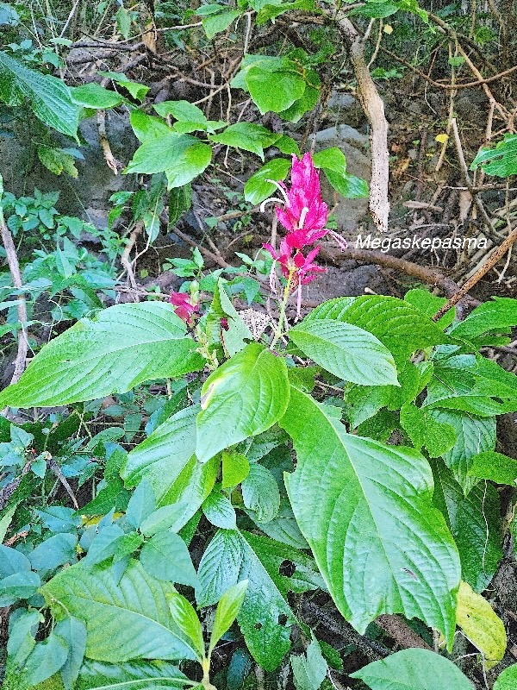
farther from lens, the large green leaf located at 370,521 or the yellowing leaf located at 481,624 = The yellowing leaf
point 395,467-to-point 487,497 depth gap = 4.4 in
depth to the flower stem located at 283,310 = 24.9 in
Distance (the yellowing leaf located at 481,624, the large green leaf located at 370,521) = 8.5 in
